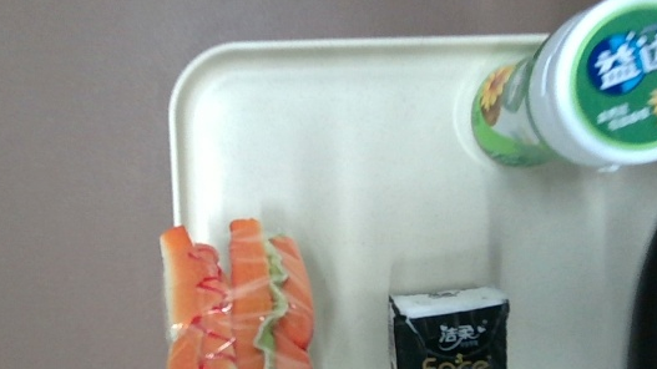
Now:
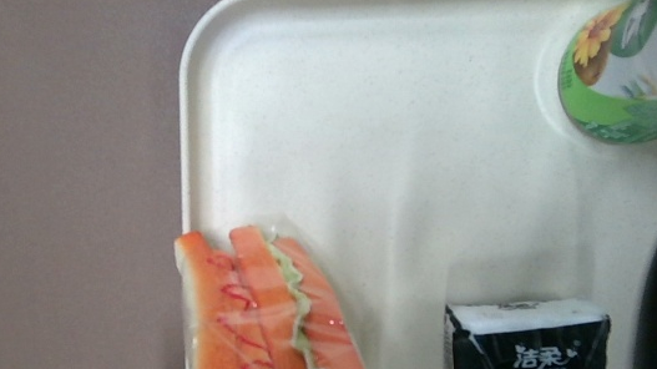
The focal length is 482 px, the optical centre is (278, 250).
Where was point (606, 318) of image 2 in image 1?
[506, 302]
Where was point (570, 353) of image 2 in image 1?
[480, 329]
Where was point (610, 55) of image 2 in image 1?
[502, 107]
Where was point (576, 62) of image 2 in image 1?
[482, 106]
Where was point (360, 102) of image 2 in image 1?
[318, 135]
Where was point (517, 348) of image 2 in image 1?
[442, 327]
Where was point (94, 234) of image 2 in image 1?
[96, 246]
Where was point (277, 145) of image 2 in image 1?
[251, 169]
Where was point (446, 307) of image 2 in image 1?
[389, 297]
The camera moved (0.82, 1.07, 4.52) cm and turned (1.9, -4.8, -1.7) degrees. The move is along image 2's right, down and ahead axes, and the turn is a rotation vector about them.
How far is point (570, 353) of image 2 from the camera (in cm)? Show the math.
In image 1: (480, 329)
Lens distortion: small
With the camera's turn undone = (480, 329) rotated by (-1.9, 4.8, 1.7) degrees = (528, 356)
Disparity in x = 528 - 570 = -42 px
Pixels from centre = 528 - 278 = 250 px
Depth = (focal length × move right - pixels from centre × move ahead) / disparity = (482 × 0.82 - 250 × 4.52) / (-42) = (395.24 - 1130) / (-42) = -734.76 / (-42) = 17.5 cm
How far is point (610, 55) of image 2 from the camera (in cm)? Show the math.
In image 1: (502, 107)
Lens distortion: small
With the camera's turn undone = (502, 107) rotated by (-1.9, 4.8, 1.7) degrees = (555, 126)
Disparity in y = 126 - 55 = 71 px
Pixels from centre = 126 - 250 = -124 px
Depth = (focal length × move down - pixels from centre × move ahead) / disparity = (482 × 1.07 - (-124) × 4.52) / 71 = (515.74 - (-560.48)) / 71 = 1076.22 / 71 = 15.2 cm
